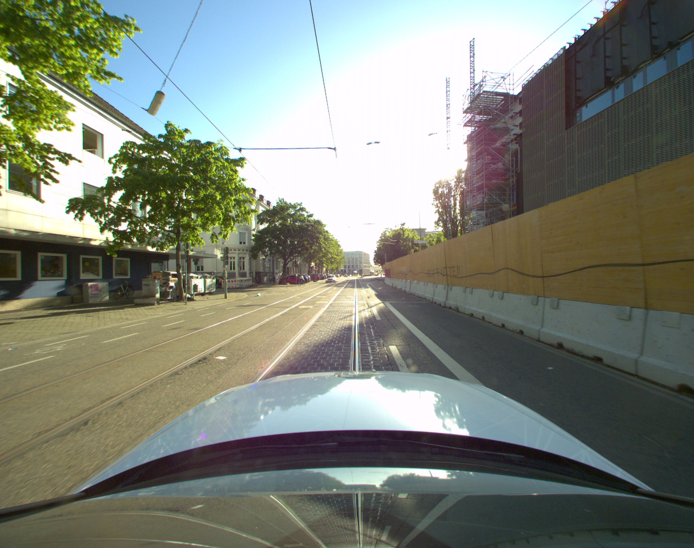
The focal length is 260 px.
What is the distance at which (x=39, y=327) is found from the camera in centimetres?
808

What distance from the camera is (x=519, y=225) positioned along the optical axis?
662 centimetres

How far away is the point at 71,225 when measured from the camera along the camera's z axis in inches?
540

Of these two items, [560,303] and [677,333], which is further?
[560,303]

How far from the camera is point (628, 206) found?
402cm

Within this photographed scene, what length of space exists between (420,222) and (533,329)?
2945 cm

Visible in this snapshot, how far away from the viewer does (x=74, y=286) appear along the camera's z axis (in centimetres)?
1394

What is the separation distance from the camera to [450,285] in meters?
11.7

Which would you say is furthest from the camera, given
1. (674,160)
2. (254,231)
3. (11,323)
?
(254,231)

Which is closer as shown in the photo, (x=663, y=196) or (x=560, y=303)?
(x=663, y=196)

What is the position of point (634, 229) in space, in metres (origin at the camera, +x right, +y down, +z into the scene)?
(4.30, -0.64, 3.95)

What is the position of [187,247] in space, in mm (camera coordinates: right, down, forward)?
(-11302, -1665, 17816)

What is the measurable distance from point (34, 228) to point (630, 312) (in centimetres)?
2106

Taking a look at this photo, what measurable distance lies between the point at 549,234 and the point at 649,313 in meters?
2.30

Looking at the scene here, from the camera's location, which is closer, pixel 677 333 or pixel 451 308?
pixel 677 333

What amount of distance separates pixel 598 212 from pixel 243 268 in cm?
3842

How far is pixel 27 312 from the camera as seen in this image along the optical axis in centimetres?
1061

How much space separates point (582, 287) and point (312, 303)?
10549 millimetres

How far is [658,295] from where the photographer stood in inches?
146

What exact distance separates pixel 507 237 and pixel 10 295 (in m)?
19.8

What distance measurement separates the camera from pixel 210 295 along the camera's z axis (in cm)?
1921

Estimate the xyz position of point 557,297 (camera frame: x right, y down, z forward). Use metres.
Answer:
(4.36, 0.51, 5.50)

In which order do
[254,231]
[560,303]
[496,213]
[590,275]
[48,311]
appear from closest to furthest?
[590,275] < [560,303] < [48,311] < [496,213] < [254,231]
